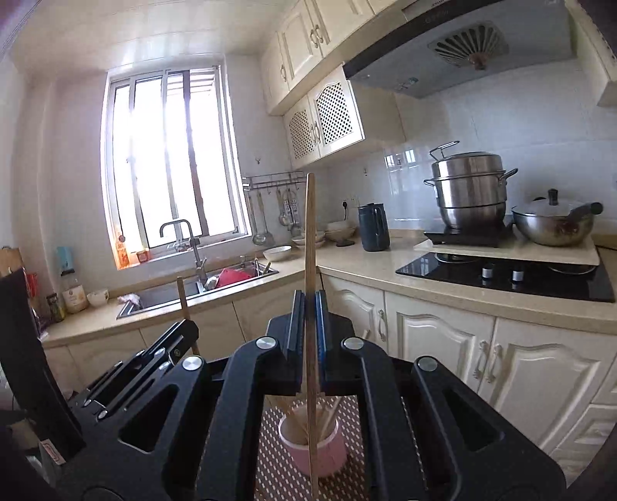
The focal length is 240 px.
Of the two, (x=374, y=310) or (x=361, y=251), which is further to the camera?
(x=361, y=251)

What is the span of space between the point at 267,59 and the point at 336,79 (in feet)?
2.41

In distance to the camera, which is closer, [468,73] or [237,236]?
[468,73]

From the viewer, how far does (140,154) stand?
1.24m

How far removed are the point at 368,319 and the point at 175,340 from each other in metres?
0.88

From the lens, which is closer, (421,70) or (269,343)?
(269,343)

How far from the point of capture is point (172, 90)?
130.3 cm

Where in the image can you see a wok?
(552, 227)

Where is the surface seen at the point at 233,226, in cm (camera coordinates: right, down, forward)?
(-53.2, -7.2, 159.8)

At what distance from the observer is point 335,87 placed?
3.543 feet

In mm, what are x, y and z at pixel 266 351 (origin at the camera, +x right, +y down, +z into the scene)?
(-15, 39, 74)

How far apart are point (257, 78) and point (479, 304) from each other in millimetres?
1939

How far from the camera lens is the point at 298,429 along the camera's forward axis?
0.831 ft

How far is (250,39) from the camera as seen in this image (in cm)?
129.9

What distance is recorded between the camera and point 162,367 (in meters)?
0.09

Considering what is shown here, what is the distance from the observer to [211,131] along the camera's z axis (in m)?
1.49

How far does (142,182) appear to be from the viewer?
1.27m

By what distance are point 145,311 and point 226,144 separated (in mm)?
1218
